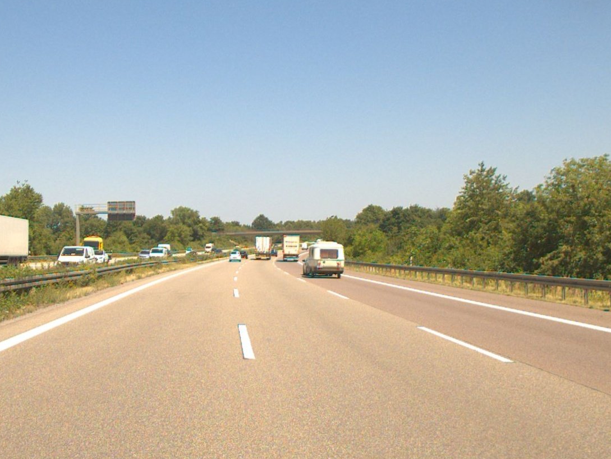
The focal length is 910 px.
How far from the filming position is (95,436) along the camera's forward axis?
24.2 feet

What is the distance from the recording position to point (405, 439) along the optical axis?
7581mm

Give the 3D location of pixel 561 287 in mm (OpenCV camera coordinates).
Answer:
(10489, 2267, 38224)

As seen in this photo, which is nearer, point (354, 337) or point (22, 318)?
point (354, 337)

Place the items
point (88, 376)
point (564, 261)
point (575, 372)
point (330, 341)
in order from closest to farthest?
point (88, 376) < point (575, 372) < point (330, 341) < point (564, 261)

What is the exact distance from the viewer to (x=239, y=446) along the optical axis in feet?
23.1

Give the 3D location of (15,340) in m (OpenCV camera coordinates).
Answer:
(-4.84, 1.77, 14.80)

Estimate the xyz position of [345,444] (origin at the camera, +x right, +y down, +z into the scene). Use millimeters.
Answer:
(322, 1648, 7342)

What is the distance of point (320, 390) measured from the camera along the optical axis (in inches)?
397

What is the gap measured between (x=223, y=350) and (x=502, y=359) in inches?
165

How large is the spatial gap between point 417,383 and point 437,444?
140 inches

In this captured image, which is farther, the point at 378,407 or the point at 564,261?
the point at 564,261

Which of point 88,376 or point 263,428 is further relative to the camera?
point 88,376

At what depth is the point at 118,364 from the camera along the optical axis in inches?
477

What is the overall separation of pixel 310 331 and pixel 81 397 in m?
8.82

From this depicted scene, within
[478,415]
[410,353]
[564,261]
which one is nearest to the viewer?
[478,415]

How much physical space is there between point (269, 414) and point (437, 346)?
7.20 m

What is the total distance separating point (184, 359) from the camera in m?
12.6

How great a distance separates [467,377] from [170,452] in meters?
5.64

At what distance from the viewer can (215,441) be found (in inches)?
284

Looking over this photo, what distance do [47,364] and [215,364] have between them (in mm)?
2224

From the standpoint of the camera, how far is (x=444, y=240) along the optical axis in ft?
253

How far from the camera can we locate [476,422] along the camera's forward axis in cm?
842
